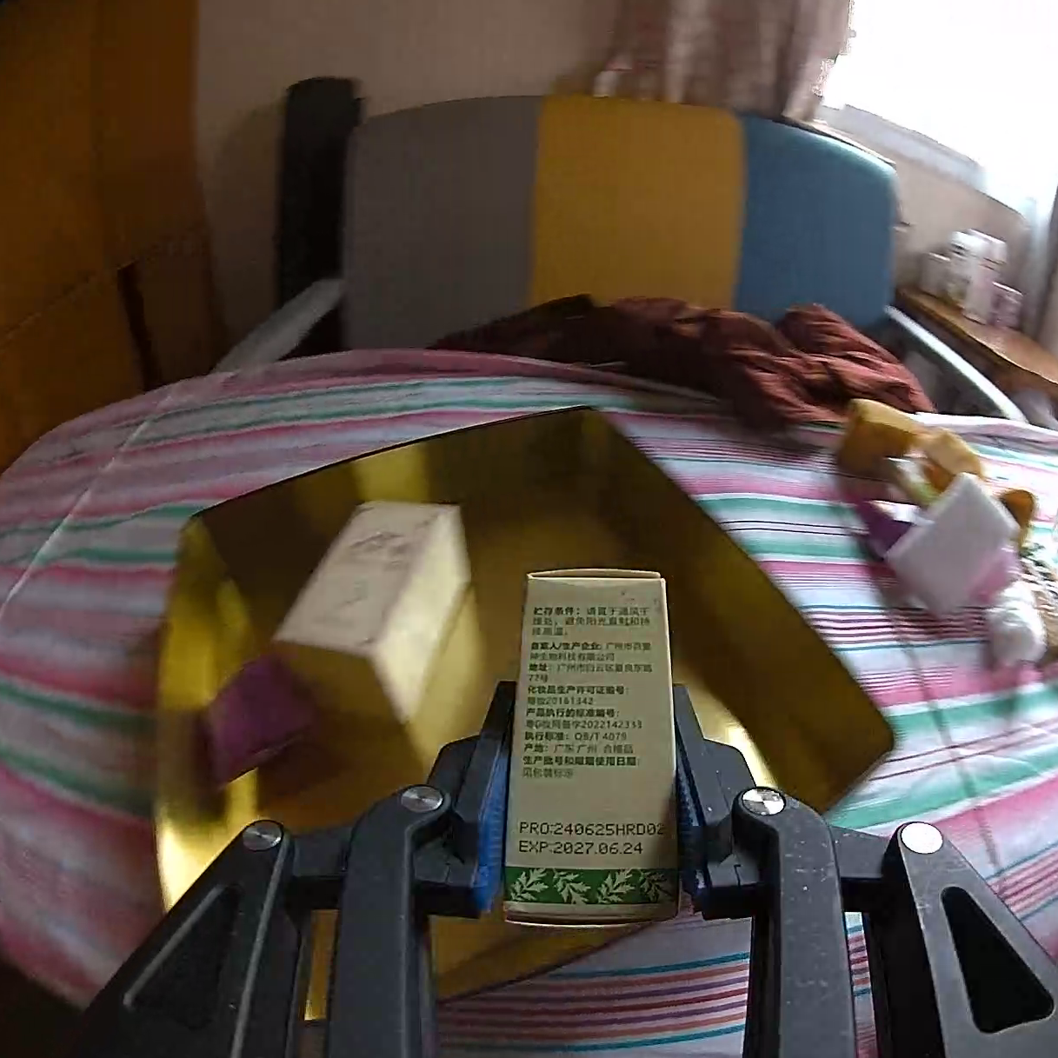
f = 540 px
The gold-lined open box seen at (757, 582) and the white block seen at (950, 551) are 16.2 cm apart.
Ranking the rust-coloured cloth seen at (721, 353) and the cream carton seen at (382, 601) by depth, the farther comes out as the rust-coloured cloth.
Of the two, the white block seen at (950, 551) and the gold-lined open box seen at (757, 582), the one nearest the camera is the gold-lined open box.
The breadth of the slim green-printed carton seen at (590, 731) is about 3.1 cm.
